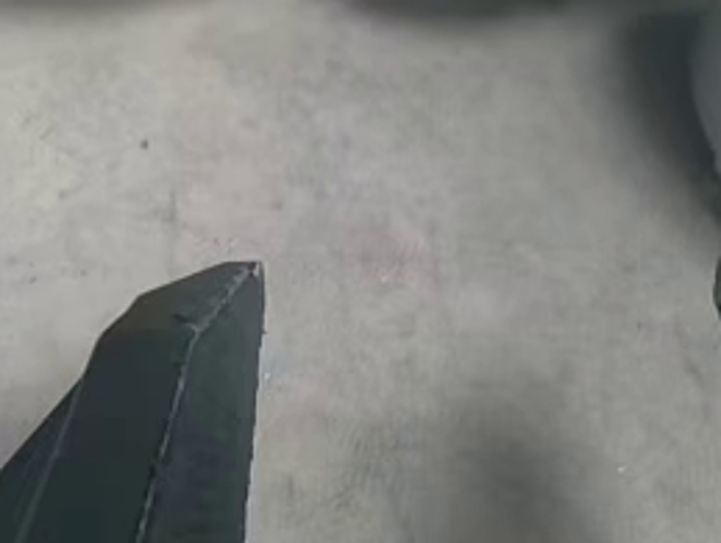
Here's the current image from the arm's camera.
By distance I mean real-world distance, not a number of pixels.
the spot at (x=624, y=513) ↔ the spot at (x=304, y=218) distance: 2in
measured depth of the spot at (x=304, y=218): 6in
the spot at (x=171, y=527) z-depth: 3in
direct distance the spot at (x=569, y=121)–the spot at (x=488, y=15): 1in
the spot at (x=641, y=179) distance from the spot at (x=663, y=491): 2in
range to the spot at (x=641, y=179): 6in
further back: the spot at (x=488, y=15) or the spot at (x=624, y=513): The spot at (x=488, y=15)
